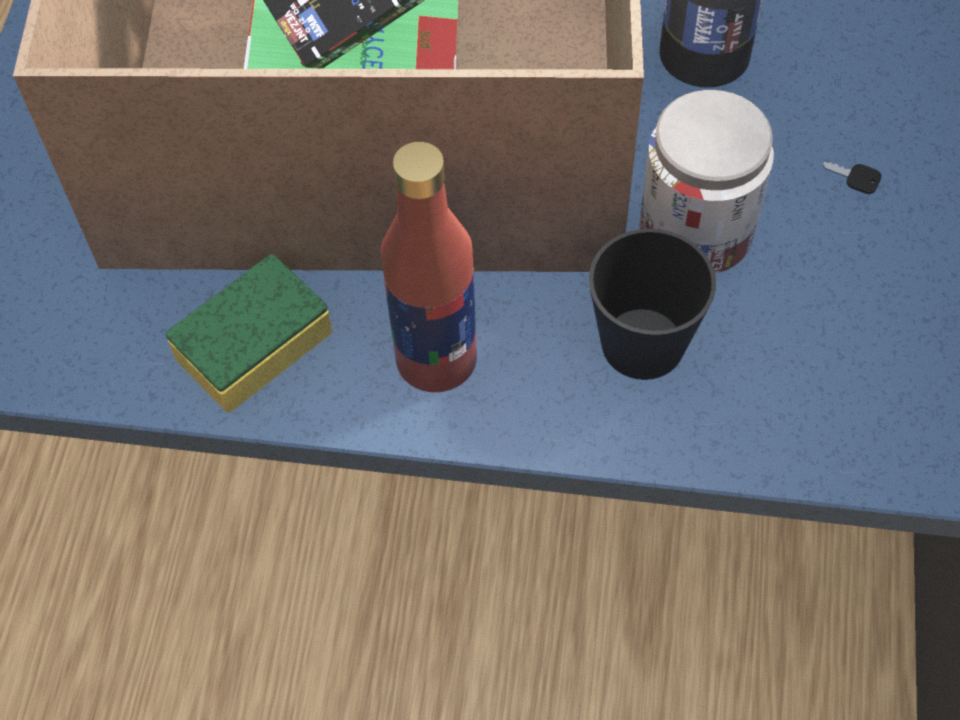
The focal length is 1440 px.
sensor-to-spot at (460, 52) distance: 120.8 centimetres
sensor-to-bottle near (428, 277) distance: 92.3 centimetres
sensor-to-spot at (274, 292) distance: 104.9 centimetres
sensor-to-sponge near (249, 332) distance: 103.2 centimetres
sensor-to-cup near (649, 298) distance: 106.5 centimetres
sensor-to-key near (858, 176) distance: 113.4 centimetres
viewer distance to the spot at (526, 615): 174.4 centimetres
direct distance the key near (858, 176)–the bottle near (428, 277): 40.3 centimetres
